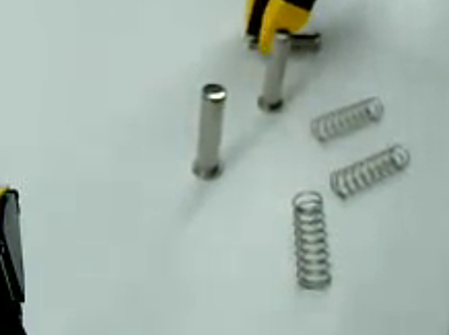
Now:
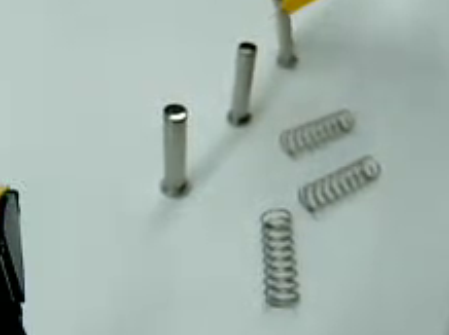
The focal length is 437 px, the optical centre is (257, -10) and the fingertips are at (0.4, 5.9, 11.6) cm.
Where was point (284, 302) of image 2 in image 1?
[316, 284]
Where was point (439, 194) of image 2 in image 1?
out of view
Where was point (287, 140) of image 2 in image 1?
[317, 127]
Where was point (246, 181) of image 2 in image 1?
[277, 165]
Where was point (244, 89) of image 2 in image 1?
[276, 75]
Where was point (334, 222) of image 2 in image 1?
[364, 208]
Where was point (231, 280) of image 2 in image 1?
[262, 262]
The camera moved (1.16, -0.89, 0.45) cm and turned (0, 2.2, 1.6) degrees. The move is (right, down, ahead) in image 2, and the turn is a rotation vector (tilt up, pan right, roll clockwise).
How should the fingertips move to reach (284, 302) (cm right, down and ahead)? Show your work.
In image 1: (316, 284)
Lens distortion: too large to triangulate
Estimated depth ≈ 16.4 cm
Right of the camera ≈ 1.2 cm
Down from the camera ≈ 14.5 cm
From the fingertips = (right, down, depth) - fingertips = (1.2, 14.5, 16.4) - (0.4, 5.9, 11.6) = (0.8, 8.6, 4.8) cm
Would closing now pinch that exact spot? no
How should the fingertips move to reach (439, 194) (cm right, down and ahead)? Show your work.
In image 1: out of view, so can't triangulate
Estimated depth ≈ 23.5 cm
Right of the camera ≈ 11.4 cm
Down from the camera ≈ 12.8 cm
From the fingertips = (right, down, depth) - fingertips = (11.4, 12.8, 23.5) - (0.4, 5.9, 11.6) = (11.0, 6.9, 11.9) cm
Would closing now pinch that exact spot? no
